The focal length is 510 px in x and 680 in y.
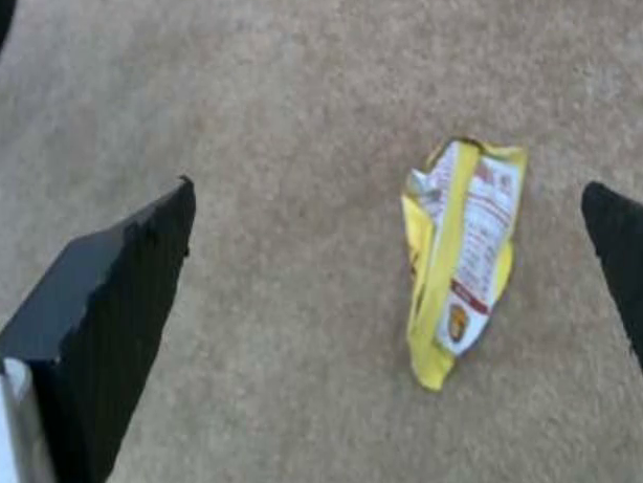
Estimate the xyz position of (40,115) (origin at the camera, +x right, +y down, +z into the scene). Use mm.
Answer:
(-229, -77, 419)

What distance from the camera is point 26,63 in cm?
45.2

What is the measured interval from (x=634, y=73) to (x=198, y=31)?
31.3cm

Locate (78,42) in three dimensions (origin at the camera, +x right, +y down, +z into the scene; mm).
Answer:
(-211, -130, 443)

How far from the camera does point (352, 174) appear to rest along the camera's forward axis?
31.7 cm

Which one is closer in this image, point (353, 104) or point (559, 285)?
point (559, 285)

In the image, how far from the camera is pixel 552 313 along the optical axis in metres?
0.254

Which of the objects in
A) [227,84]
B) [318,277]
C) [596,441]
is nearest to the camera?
[596,441]

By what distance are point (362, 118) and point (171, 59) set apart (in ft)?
0.557

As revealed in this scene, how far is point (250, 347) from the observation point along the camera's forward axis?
0.292 meters

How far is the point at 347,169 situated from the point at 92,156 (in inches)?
7.84

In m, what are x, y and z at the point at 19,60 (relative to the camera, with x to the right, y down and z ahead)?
(-0.269, -0.122, 0.458)

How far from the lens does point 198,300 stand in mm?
313

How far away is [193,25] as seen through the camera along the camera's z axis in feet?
1.345

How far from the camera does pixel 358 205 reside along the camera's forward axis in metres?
0.307

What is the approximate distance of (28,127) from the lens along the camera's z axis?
1.367 ft

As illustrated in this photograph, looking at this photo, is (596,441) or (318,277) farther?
(318,277)

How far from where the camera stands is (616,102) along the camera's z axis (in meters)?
0.286

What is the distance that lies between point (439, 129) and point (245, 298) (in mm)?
142

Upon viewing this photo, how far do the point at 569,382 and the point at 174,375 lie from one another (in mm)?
212

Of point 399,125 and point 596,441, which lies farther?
point 399,125

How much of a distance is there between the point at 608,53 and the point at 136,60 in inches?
13.73

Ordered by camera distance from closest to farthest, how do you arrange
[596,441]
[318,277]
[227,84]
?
[596,441] → [318,277] → [227,84]
